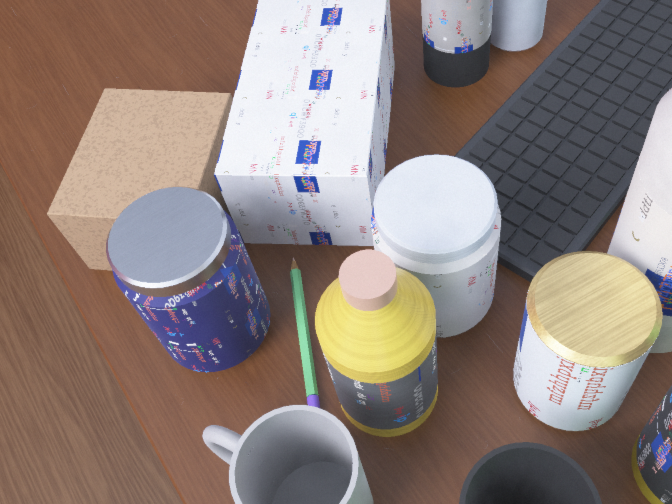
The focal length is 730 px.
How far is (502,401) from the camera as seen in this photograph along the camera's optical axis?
1.605ft

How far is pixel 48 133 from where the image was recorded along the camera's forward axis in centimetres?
68.4

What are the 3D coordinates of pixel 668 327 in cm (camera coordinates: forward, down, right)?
(46.1, 4.9, 21.5)

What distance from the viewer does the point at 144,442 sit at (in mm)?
1343

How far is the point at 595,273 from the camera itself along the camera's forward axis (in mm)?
409

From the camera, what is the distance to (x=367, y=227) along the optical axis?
1.802 ft

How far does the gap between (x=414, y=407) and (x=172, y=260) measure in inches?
6.84

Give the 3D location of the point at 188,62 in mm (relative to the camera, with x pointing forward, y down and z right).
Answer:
(714, -183, -142)

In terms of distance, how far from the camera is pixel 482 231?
432mm

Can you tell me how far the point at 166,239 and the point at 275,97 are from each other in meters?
0.160

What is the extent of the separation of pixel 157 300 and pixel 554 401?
0.813 feet

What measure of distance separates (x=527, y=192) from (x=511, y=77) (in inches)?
5.69

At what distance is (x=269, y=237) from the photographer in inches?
22.69

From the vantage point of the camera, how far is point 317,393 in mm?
505

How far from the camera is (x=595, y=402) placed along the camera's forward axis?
0.425 metres

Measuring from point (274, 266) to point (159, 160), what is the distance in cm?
11.7

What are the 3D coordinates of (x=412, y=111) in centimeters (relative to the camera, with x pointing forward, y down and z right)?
(64.3, -12.4, 6.8)

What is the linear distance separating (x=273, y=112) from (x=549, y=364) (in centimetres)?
27.1
